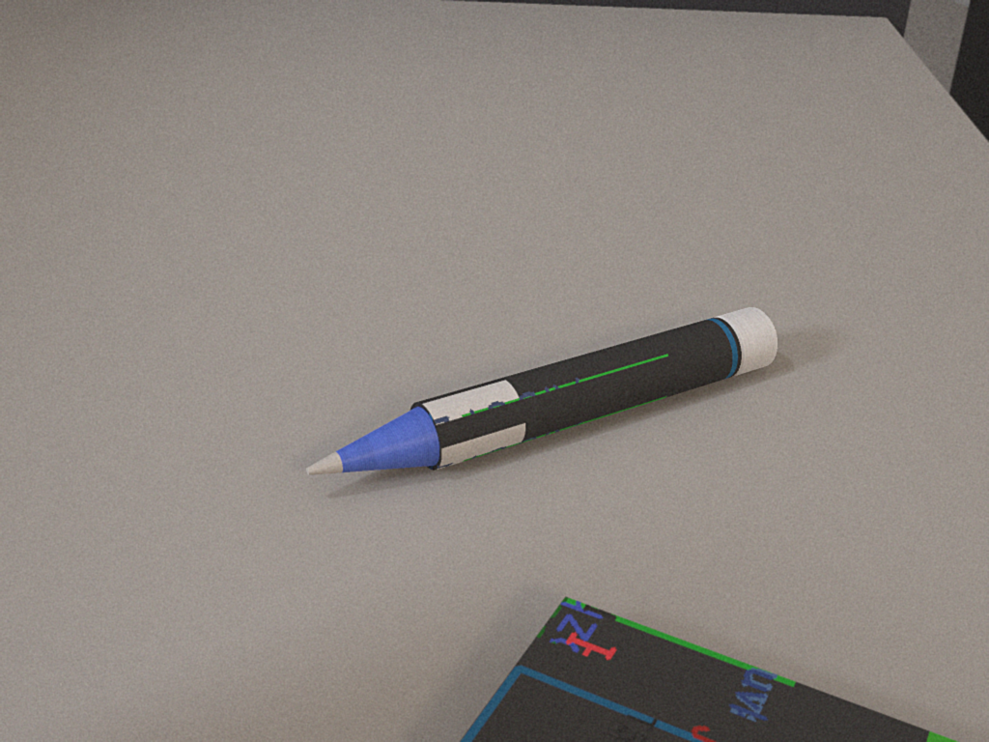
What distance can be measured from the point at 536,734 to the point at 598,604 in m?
0.054

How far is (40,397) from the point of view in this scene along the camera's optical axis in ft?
1.136

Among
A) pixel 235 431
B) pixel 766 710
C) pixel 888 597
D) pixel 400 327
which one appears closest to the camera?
pixel 766 710

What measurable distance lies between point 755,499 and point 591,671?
0.292ft

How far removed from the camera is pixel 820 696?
0.789ft

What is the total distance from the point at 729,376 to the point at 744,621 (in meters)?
0.099

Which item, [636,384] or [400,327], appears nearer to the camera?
[636,384]

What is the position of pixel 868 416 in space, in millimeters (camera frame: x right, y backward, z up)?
(105, -350, -13)

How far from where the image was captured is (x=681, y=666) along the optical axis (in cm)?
24.6

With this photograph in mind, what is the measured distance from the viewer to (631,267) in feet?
1.399

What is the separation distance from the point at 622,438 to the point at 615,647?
0.095 metres

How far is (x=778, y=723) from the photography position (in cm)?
23.4

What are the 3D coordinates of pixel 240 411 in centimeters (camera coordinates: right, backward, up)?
(-7.0, -34.3, -1.1)

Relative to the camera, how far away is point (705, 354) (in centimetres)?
34.9

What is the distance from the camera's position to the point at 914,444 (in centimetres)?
33.8

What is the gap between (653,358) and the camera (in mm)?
342

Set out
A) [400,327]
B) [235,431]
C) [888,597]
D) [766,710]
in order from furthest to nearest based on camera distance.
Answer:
[400,327] > [235,431] > [888,597] > [766,710]

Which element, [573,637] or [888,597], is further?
[888,597]

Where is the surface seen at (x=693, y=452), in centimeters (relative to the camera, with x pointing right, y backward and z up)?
(5.3, -33.2, -2.2)

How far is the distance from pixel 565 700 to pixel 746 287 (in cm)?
21.2

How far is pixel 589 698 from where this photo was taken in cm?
23.8

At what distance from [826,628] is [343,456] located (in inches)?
4.73

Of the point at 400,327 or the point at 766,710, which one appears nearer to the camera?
the point at 766,710
